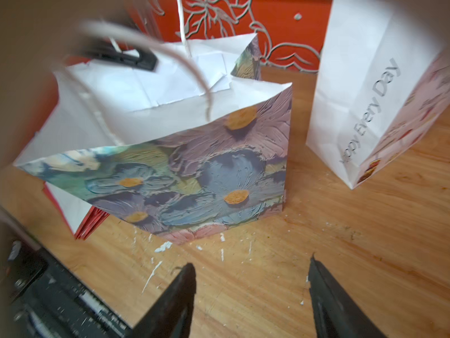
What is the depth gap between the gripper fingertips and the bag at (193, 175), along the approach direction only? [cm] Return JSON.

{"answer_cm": 10.9}

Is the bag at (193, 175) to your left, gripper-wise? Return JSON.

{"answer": true}

